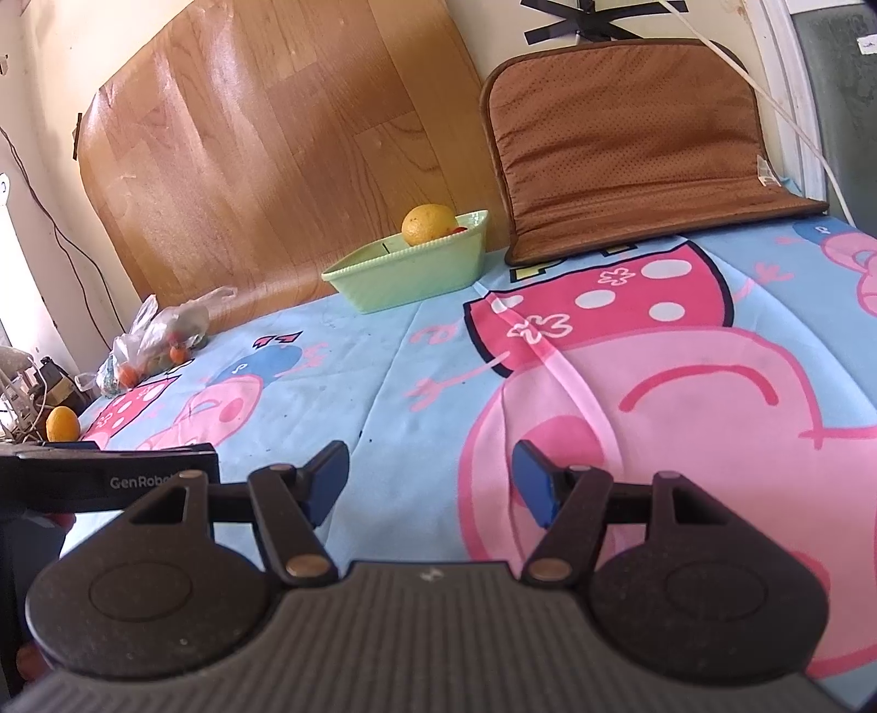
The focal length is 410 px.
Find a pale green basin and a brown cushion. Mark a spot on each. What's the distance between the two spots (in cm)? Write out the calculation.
Pale green basin: pixel (408, 271), depth: about 36.6 cm
Brown cushion: pixel (636, 143), depth: about 39.5 cm
Offset across the image: about 31.6 cm
Depth offset = 39.5 - 36.6 = 2.9 cm
Distance = sqrt(offset across the image^2 + depth offset^2) = sqrt(31.6^2 + 2.9^2) = 31.7 cm
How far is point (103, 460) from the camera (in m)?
0.11
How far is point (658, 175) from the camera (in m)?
0.41
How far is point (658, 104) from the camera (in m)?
0.36
